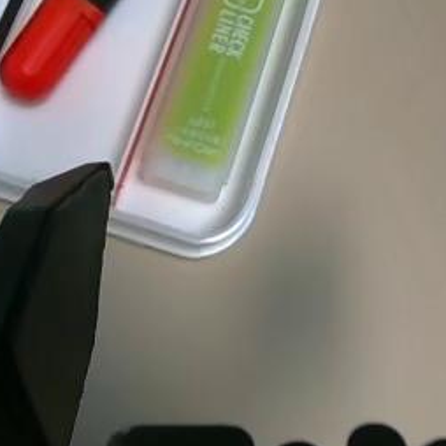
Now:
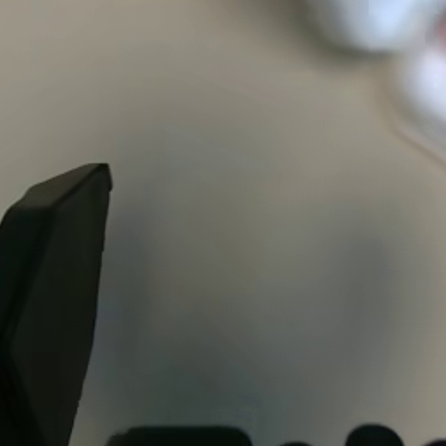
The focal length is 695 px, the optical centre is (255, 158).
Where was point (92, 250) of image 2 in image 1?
on the gripper
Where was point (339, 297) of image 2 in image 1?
out of view
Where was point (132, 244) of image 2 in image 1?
out of view
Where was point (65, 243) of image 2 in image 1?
on the gripper
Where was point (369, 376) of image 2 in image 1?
out of view
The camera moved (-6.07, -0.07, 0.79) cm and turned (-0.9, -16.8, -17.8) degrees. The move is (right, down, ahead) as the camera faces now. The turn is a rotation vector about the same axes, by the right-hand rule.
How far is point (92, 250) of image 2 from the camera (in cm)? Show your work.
Same point in image 1: it moves with the camera, so can't triangulate
Depth by eye ≈ 11.3 cm
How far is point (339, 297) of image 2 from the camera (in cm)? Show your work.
Same point in image 1: out of view, so can't triangulate
Depth by eye ≈ 18.6 cm
